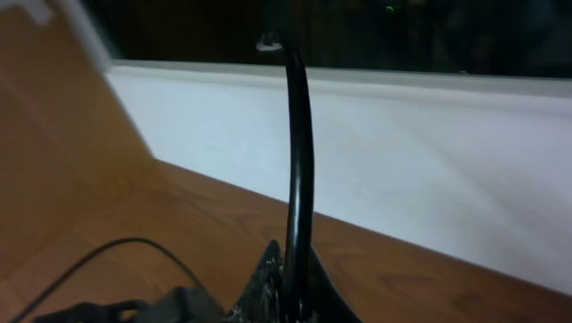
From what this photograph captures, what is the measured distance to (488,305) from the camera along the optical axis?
0.526 m

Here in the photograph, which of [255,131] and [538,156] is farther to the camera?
[255,131]

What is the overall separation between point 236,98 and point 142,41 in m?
0.461

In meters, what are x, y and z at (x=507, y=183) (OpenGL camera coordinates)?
(0.347, -0.034, -0.456)

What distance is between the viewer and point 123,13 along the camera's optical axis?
85.1cm

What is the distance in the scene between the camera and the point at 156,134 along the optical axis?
98.6cm

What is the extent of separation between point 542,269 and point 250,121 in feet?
2.089

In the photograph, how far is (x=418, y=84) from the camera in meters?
0.437

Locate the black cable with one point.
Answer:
(300,153)

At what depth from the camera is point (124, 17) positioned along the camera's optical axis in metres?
0.859

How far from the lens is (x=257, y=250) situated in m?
0.718

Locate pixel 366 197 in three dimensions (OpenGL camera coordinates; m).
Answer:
(0.176, -0.078, -0.638)

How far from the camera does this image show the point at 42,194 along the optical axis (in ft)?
2.844

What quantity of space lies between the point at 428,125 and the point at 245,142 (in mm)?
433

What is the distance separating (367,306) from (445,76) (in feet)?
1.432

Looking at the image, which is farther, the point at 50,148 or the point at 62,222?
the point at 62,222

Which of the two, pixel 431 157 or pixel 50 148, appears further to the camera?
pixel 50 148

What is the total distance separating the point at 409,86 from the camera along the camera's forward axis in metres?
0.440
